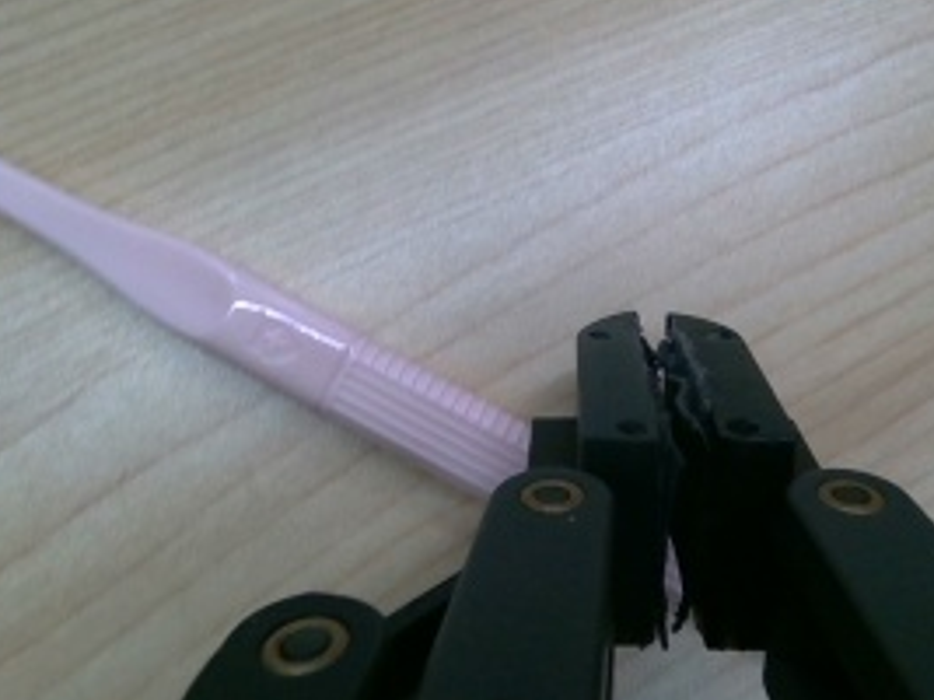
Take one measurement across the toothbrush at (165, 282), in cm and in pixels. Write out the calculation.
Real span ≈ 1.1 cm
Edge pixels: (149, 312), (188, 242)
Apparent span = √((188 − 149)² + (312 − 242)²) = 80 px
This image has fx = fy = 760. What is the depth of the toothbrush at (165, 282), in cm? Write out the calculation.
Distance from the camera = focal length × real span / apparent span = 760 × 1.1 / 80 = 10.5 cm
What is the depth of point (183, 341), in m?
0.108
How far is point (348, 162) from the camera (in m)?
0.114
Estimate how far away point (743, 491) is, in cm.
7.8
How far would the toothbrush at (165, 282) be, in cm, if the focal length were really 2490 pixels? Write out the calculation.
Distance from the camera = focal length × real span / apparent span = 2490 × 1.1 / 80 = 34.2 cm
